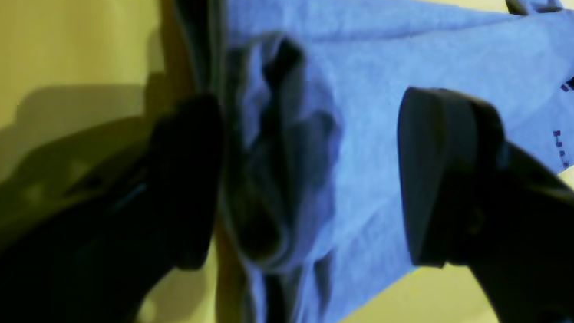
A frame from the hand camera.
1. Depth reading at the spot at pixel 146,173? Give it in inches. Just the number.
3.2
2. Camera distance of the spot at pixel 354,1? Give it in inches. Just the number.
7.5
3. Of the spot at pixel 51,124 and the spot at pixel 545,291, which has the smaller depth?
spot at pixel 545,291
